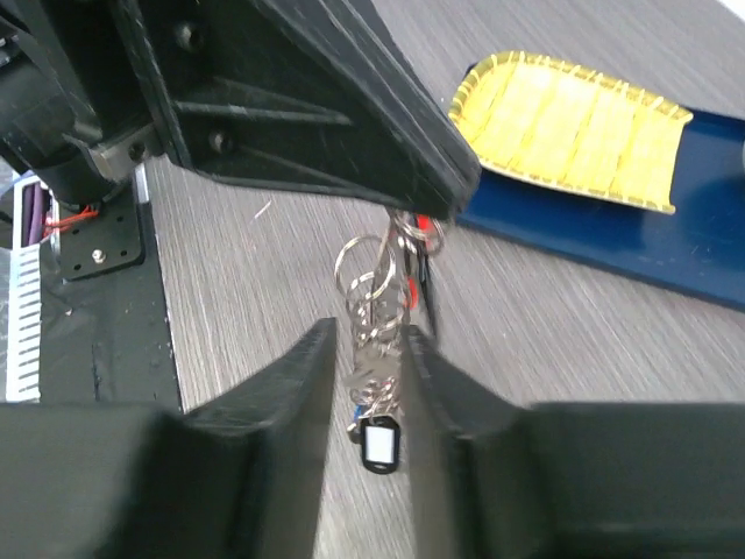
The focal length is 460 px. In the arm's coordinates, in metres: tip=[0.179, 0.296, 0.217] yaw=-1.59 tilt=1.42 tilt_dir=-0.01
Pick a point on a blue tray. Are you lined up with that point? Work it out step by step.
Blue tray: pixel (689, 250)
Where the gripper would land if it went straight down: (378, 450)
Offset right in the image ~ 0.266 m
Offset up in the image ~ 0.159 m
Image right, in the arm's axes = (cos(yaw), sin(yaw)) = (cos(-1.59), sin(-1.59)) = (-0.019, -1.000)
Image up, in the arm's axes = (-sin(yaw), cos(yaw)) = (1.000, -0.019)
Move = offset right * image right + offset up * image up = 0.266 * (-0.019, -1.000) + 0.159 * (1.000, -0.019) = (0.154, -0.269) m
Target = tip + move = (0.179, 0.296) + (0.154, -0.269) = (0.333, 0.027) m
Length of the move = sqrt(0.154**2 + (-0.269)**2) = 0.310 m
Lined up (within 0.02 m)? 0.310 >= 0.02, so no
